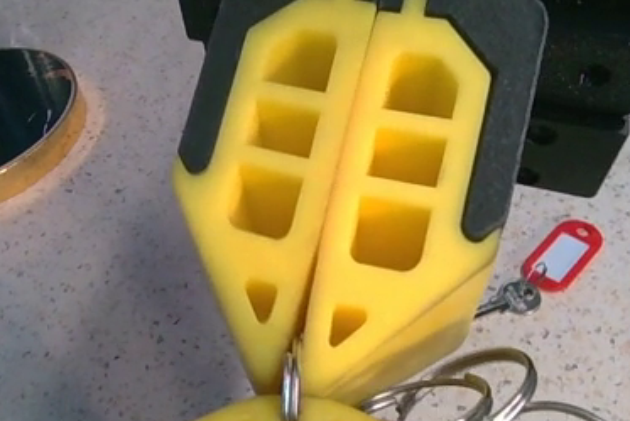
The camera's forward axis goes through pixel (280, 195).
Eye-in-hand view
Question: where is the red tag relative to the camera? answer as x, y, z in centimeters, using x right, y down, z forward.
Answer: 13.1, 3.0, 30.7

